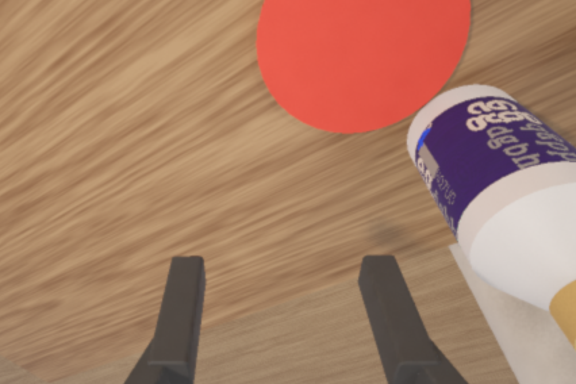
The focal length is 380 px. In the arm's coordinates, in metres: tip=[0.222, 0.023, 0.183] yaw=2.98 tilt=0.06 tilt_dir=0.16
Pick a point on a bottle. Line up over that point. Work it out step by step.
Bottle: pixel (544, 222)
Where the gripper would land: (279, 122)
Gap right in the picture ≈ 0.089 m
Gap up in the picture ≈ 0.013 m (measured parallel to the ground, though from here the point appears below the landing spot)
Picture right, in the arm's axes = (cos(yaw), sin(yaw)) = (cos(2.98), sin(2.98)) = (-0.987, 0.161)
Picture up, in the arm's axes = (-sin(yaw), cos(yaw)) = (-0.161, -0.987)
Move = gap right · picture right + gap up · picture up = 0.089 · (-0.987, 0.161) + 0.013 · (-0.161, -0.987) = (-0.090, 0.001) m
New position = tip + move = (0.222, 0.023) + (-0.090, 0.001) = (0.132, 0.024) m
Distance to move = √((-0.090)² + 0.001²) = 0.090 m
Lined up to begin with (within 0.02 m)? 0.090 ≥ 0.02, so no
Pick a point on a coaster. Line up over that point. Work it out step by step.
Coaster: pixel (363, 27)
Where the gripper would land: (279, 122)
Gap right in the picture ≈ 0.040 m
Gap up in the picture ≈ 0.055 m
Picture right, in the arm's axes = (cos(yaw), sin(yaw)) = (cos(2.98), sin(2.98)) = (-0.987, 0.161)
Picture up, in the arm's axes = (-sin(yaw), cos(yaw)) = (-0.161, -0.987)
Move = gap right · picture right + gap up · picture up = 0.040 · (-0.987, 0.161) + 0.055 · (-0.161, -0.987) = (-0.048, -0.048) m
New position = tip + move = (0.222, 0.023) + (-0.048, -0.048) = (0.174, -0.025) m
Distance to move = √((-0.048)² + (-0.048)²) = 0.068 m
Lined up to begin with (within 0.02 m)? 0.068 ≥ 0.02, so no
